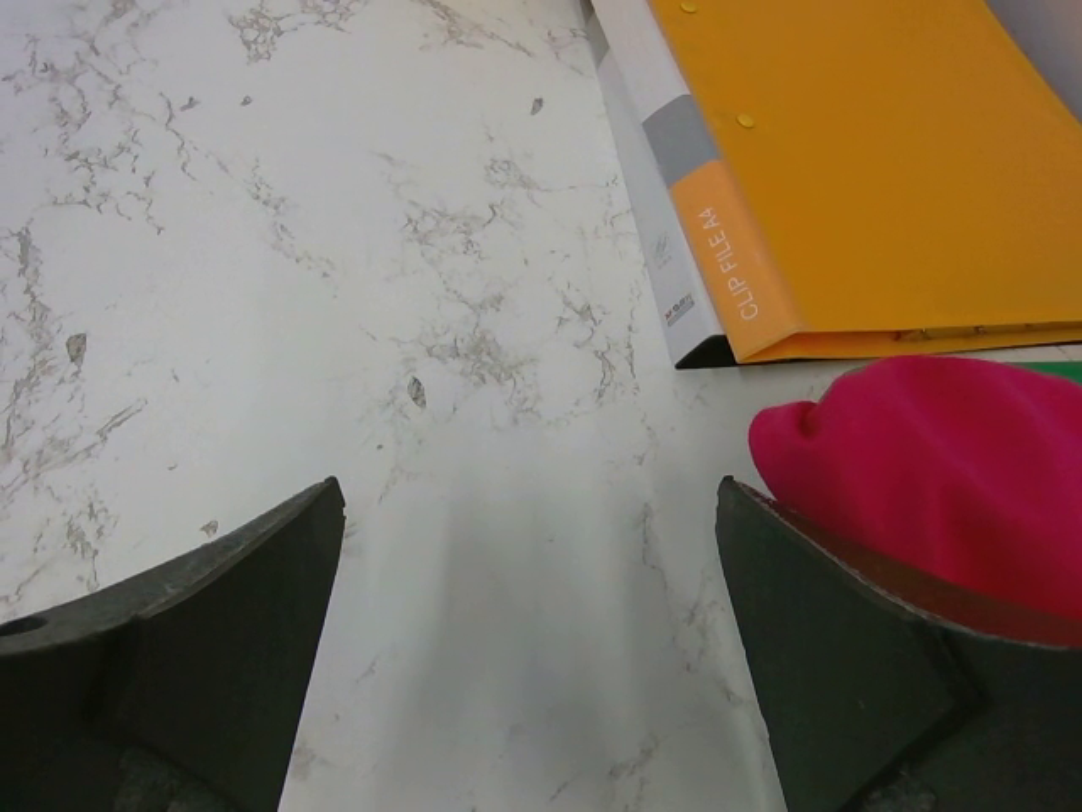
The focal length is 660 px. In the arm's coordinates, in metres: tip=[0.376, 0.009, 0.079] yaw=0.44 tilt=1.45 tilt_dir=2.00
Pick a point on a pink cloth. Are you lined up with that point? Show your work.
Pink cloth: at (940, 464)
Going straight down, the gripper lands at: (522, 592)
Error right in the picture ≈ 0.077 m
Error up in the picture ≈ -0.005 m (measured parallel to the ground, though from here the point appears above the landing spot)
Picture right, in the arm's axes = (cos(yaw), sin(yaw)) = (cos(0.44), sin(0.44)) = (0.905, 0.426)
Picture up, in the arm's axes = (-sin(yaw), cos(yaw)) = (-0.426, 0.905)
Move = error right · picture right + error up · picture up = 0.077 · (0.905, 0.426) + (-0.005) · (-0.426, 0.905) = (0.072, 0.028) m
Target = tip + move = (0.376, 0.009) + (0.072, 0.028) = (0.448, 0.037) m
Length of the move = √(0.072² + 0.028²) = 0.077 m
Lined up (within 0.02 m)? 0.077 ≥ 0.02, so no
